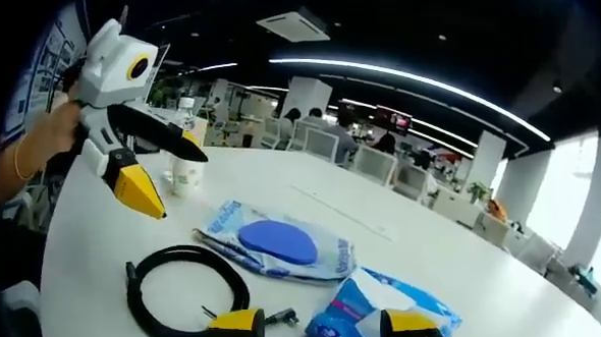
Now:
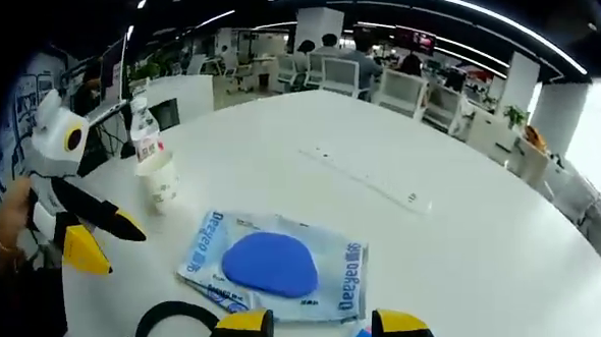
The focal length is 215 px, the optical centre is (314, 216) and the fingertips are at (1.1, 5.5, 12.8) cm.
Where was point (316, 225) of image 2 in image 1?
[315, 224]
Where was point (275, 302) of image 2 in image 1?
[285, 263]
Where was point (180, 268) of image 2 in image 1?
[202, 227]
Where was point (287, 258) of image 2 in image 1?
[293, 239]
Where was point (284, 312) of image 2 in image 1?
[293, 269]
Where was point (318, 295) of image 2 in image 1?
[318, 264]
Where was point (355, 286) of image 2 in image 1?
[348, 258]
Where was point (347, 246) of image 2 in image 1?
[339, 240]
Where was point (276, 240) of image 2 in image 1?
[284, 227]
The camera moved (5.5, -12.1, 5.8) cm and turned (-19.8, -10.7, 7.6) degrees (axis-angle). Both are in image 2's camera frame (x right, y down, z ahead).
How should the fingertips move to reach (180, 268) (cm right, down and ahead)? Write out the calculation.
Match in image 1: (202, 227)
Lens distortion: large, but it has little effect on this depth
Without the rotation = (202, 227) rotated by (19.8, 10.7, -7.6) degrees = (244, 165)
Parallax in y = 165 - 268 = -103 px
Pixels from centre = 165 - 216 = -51 px
Depth = (focal length * move down - pixels from centre * move ahead) / parallax = (215 * (-12.1) - (-51) * 5.8) / (-103) = (-2601.5 - (-295.8)) / (-103) = -2305.7 / (-103) = 22.4 cm
Right of the camera ≈ -16.7 cm
Down from the camera ≈ 6.4 cm
From the fingertips = (right, down, depth) - fingertips = (-16.7, 6.4, 22.4) - (1.1, 5.5, 12.8) = (-17.8, 0.9, 9.6) cm
If I closed now, would that point be between the fingertips? no
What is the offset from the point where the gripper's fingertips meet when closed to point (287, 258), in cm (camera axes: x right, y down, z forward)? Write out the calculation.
Match in image 1: (293, 239)
Lens distortion: small
Without the rotation = (293, 239) rotated by (19.8, 10.7, -7.6) degrees = (332, 164)
Parallax in y = 164 - 258 = -94 px
Pixels from centre = 164 - 216 = -52 px
Depth = (focal length * move down - pixels from centre * move ahead) / parallax = (215 * (-12.1) - (-52) * 5.8) / (-94) = (-2601.5 - (-301.6)) / (-94) = -2299.9 / (-94) = 24.5 cm
Right of the camera = (x - centre x) * depth / focal length = (287 - 314) * 24.5 / 215 = -3.1 cm
Down from the camera = (y - centre y) * depth / focal length = (258 - 216) * 24.5 / 215 = 4.8 cm
From the fingertips = (right, down, depth) - fingertips = (-3.1, 4.8, 24.5) - (1.1, 5.5, 12.8) = (-4.2, -0.7, 11.7) cm
If I closed now, would that point be between the fingertips? no
